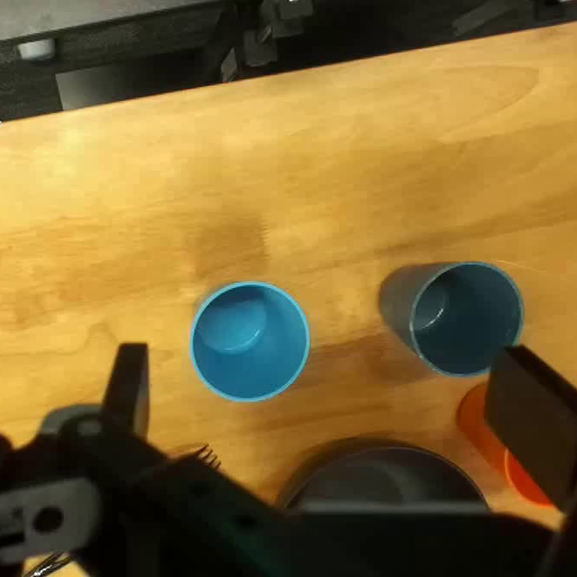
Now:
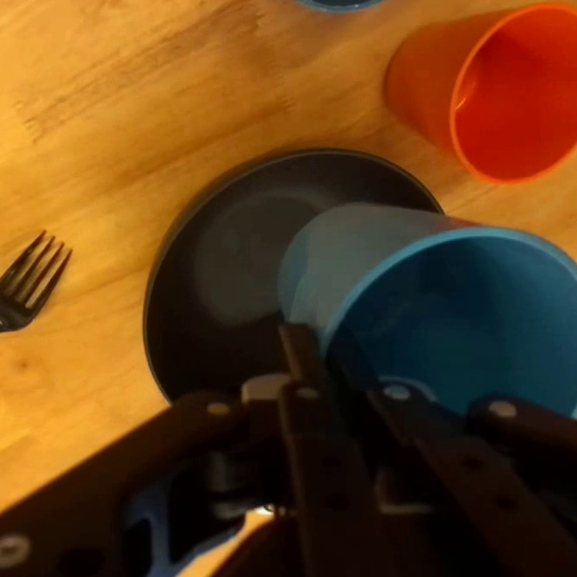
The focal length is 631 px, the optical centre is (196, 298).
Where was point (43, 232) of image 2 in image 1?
[206, 445]
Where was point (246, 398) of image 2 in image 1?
on the gripper
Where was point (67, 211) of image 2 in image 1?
[226, 436]
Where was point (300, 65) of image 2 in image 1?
[404, 383]
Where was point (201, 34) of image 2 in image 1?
[346, 350]
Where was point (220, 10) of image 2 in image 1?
[362, 339]
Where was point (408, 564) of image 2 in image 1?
on the gripper
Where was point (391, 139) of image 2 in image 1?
[456, 447]
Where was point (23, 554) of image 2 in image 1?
on the gripper
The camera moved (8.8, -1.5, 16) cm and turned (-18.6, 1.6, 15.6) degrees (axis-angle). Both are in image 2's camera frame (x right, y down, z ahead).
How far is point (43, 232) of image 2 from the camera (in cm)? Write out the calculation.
Match in image 1: (206, 445)
Lens distortion: small
Without the rotation = (206, 445) rotated by (18.6, -1.6, -15.6) degrees = (199, 234)
Shift in x = 199 - 43 = 156 px
Pixels from centre = 199 - 196 = 3 px
Depth = (focal length * move right - pixels from centre * move ahead) / shift = (631 * 8.8 - 3 * 16) / 156 = (5552.8 - 48) / 156 = 5504.8 / 156 = 35.3 cm
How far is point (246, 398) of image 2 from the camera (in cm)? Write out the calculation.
Match in image 1: it moves with the camera, so can't triangulate
Depth: about 13.5 cm
